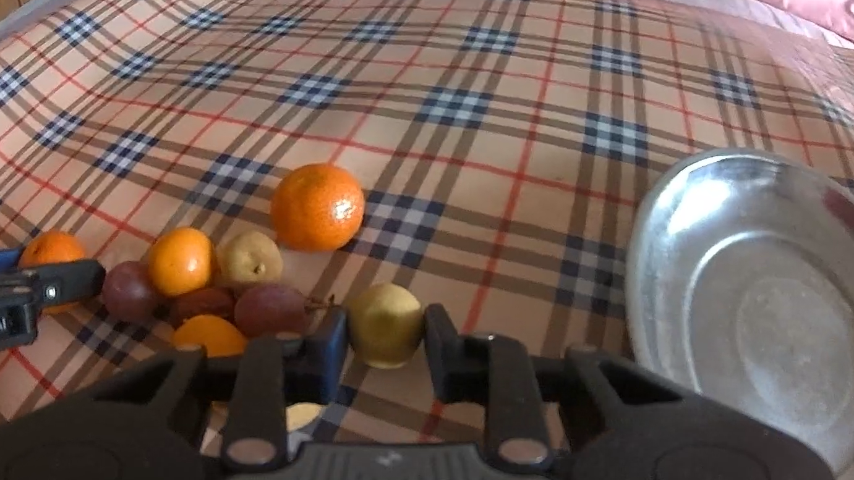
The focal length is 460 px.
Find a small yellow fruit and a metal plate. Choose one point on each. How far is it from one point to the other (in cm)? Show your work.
Small yellow fruit: at (386, 314), depth: about 13.1 cm
Metal plate: at (757, 272), depth: about 17.4 cm
Gap across the image: about 18.2 cm
Depth gap = 17.4 - 13.1 = 4.3 cm
Distance = sqrt(gap across the image^2 + depth gap^2) = sqrt(18.2^2 + 4.3^2) = 18.7 cm
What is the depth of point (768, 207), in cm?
18.5
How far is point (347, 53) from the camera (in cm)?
34.9
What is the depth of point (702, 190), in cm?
18.5
